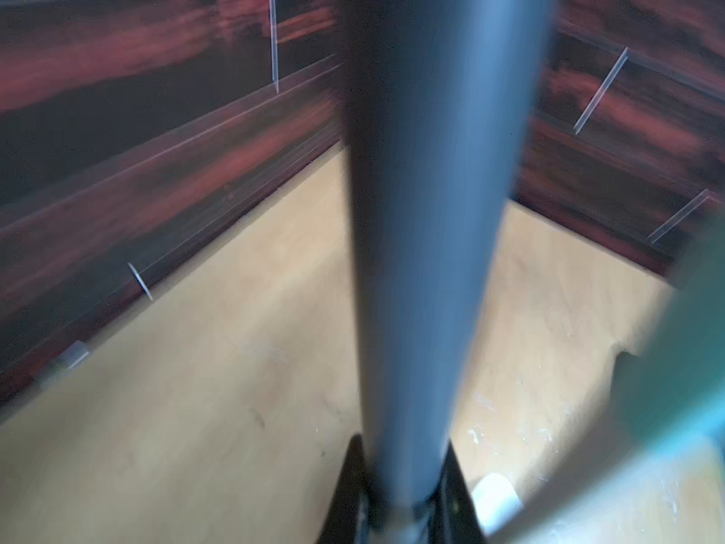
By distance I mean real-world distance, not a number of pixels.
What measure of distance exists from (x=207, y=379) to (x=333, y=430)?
0.455ft

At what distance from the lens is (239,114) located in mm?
359

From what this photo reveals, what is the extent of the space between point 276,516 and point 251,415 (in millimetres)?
86

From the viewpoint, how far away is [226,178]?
390mm

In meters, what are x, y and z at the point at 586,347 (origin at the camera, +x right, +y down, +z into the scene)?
(0.326, 0.103, 0.410)

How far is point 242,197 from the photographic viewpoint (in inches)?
16.95

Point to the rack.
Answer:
(419, 235)

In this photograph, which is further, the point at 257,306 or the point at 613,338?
the point at 613,338

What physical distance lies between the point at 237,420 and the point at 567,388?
39.3cm

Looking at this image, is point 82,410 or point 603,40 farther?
point 603,40

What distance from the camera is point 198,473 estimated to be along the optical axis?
0.933ft

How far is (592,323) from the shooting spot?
0.436 meters

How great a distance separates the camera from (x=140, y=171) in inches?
11.64

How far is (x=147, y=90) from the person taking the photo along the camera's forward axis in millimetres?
268

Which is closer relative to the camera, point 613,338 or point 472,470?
point 472,470

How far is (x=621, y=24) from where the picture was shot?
0.384 metres

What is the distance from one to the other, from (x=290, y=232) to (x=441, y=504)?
1.393 feet

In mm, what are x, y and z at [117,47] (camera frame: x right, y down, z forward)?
(-171, -148, 237)
